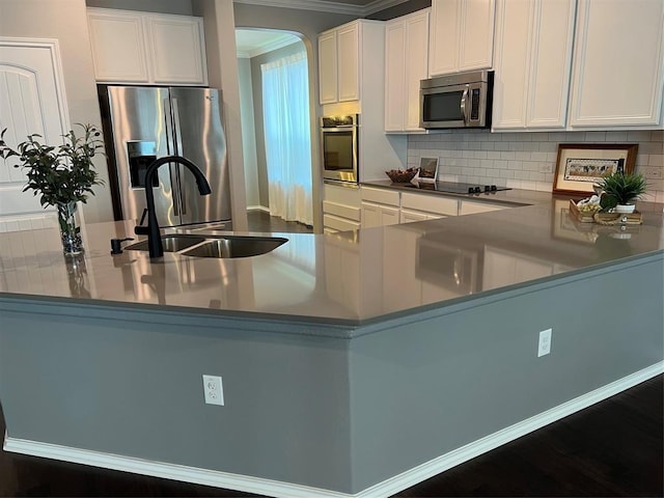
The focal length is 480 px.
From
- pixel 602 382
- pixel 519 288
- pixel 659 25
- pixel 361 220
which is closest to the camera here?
pixel 519 288

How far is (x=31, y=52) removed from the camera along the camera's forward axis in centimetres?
375

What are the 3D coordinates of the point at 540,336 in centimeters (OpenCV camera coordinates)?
(89, 37, 205)

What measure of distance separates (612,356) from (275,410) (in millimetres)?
1703

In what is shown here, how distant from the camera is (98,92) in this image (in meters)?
4.15

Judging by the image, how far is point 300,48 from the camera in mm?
7254

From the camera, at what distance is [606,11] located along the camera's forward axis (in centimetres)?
308

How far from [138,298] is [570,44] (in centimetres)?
327

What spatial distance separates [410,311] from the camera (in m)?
1.51

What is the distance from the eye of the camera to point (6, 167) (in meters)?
3.85

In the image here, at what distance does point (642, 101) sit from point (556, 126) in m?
0.60

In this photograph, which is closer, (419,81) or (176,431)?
(176,431)

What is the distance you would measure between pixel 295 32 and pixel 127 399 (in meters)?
4.70

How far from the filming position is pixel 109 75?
167 inches

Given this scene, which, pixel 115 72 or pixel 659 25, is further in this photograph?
pixel 115 72

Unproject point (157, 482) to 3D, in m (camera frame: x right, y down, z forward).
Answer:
(-0.68, 0.91, 1.86)

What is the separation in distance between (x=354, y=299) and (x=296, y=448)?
609 mm

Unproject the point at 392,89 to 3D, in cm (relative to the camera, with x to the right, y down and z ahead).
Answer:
(64, -168, 507)

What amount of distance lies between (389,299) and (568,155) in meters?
2.87

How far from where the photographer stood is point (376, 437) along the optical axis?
5.63ft

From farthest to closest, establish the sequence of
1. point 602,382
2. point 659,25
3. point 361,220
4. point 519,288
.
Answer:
point 361,220
point 659,25
point 602,382
point 519,288

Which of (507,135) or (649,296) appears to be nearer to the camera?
(649,296)

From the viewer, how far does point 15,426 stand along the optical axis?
6.73 feet
